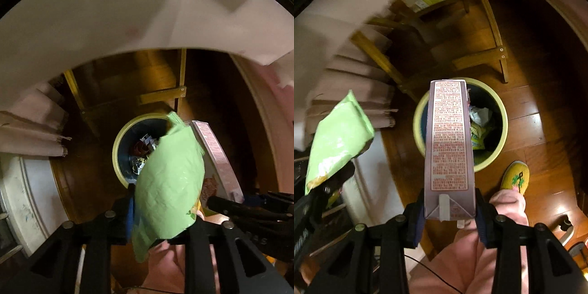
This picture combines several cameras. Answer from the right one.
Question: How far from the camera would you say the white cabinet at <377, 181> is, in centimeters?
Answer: 56.7

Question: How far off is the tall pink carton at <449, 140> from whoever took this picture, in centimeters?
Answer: 11.0

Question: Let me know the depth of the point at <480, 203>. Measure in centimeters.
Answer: 9.3

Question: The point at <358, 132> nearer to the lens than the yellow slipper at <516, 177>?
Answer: Yes.

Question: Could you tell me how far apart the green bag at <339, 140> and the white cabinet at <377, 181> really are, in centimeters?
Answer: 55.1

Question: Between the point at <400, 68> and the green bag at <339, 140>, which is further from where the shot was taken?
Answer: point at <400, 68>

